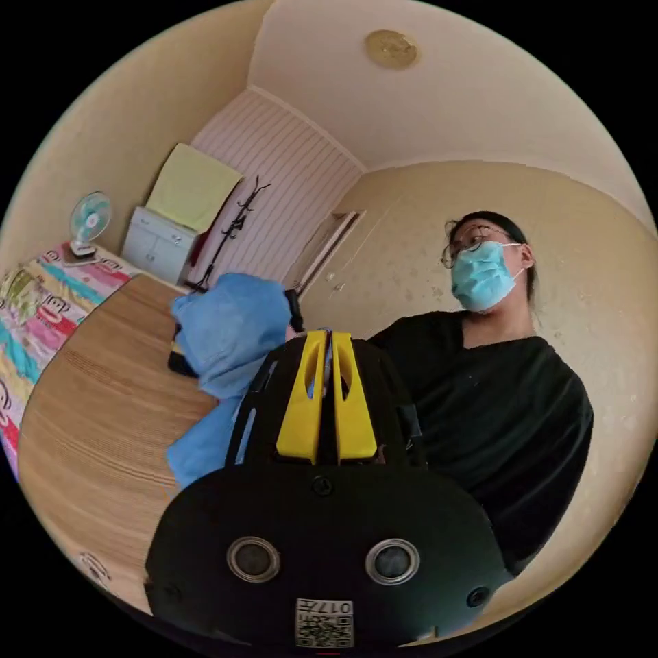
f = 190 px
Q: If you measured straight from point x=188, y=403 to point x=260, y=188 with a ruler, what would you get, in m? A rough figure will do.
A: Roughly 2.8m
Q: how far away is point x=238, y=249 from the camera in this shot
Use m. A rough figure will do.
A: Roughly 2.5m
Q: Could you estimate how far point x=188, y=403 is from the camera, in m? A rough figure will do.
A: Roughly 0.6m
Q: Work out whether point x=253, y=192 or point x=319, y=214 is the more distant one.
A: Point x=319, y=214
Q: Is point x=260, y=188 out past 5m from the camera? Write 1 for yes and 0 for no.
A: 0
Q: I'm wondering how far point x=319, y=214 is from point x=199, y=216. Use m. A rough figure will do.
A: Roughly 1.9m
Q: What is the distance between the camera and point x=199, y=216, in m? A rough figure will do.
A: Roughly 1.8m
